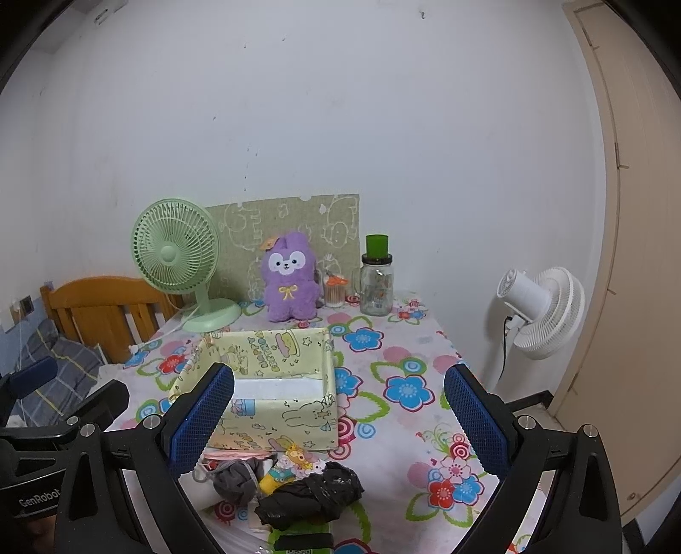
Q1. what depth is the white floor fan at [540, 311] at
Measure in centimeters. Format: JSON
A1. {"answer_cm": 56.8}

Q2. For this image, determine the depth of the grey drawstring pouch at [236, 474]. Measure in centimeters. Format: JSON
A2. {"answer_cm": 20.0}

Q3. camera to the yellow-green cartoon-print box at [281, 420] distance pls
Measure in centimeters. Format: JSON
A3. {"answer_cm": 24.8}

Q4. which one is more distant the purple plush at [290, 277] or pixel [437, 349]
Format: JSON
A4. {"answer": "purple plush at [290, 277]"}

